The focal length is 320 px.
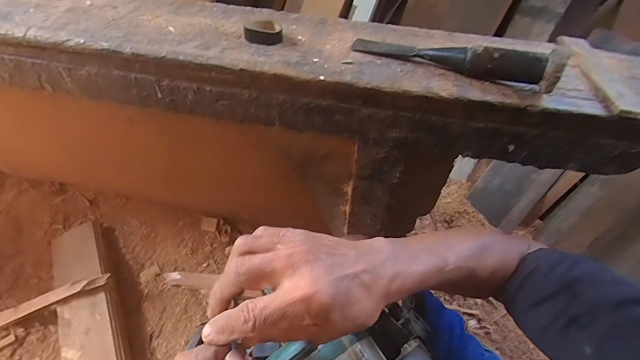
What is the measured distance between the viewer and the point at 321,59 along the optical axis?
0.402 m

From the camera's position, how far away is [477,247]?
1.150 feet

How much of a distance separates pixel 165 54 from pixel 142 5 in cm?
15.7

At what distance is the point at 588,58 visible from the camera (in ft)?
1.453

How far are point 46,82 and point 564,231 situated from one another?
1111 millimetres

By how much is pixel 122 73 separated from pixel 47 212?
74.7 cm

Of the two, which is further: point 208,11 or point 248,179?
point 248,179

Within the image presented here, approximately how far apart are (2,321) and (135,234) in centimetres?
32.2

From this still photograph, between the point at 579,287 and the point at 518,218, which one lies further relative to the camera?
the point at 518,218

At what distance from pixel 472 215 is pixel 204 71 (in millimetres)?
785

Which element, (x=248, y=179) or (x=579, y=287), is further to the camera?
(x=248, y=179)

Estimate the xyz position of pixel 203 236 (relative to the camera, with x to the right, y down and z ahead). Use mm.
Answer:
(-326, 158, 901)

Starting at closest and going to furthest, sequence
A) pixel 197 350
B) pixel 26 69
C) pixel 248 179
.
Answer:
pixel 197 350 → pixel 26 69 → pixel 248 179

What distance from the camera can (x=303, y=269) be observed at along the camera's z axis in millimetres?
233

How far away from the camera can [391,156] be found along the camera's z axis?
0.446 m

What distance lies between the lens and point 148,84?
0.422 meters

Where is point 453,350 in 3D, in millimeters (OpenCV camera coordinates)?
(205, 261, 492)

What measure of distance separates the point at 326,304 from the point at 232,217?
27.17 inches

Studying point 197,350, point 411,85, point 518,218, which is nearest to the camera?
point 197,350

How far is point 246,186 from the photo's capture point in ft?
2.493

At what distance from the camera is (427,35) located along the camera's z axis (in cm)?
46.8

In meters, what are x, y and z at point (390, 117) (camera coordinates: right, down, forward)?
(0.089, -0.079, 0.406)

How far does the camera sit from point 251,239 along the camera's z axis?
0.262m
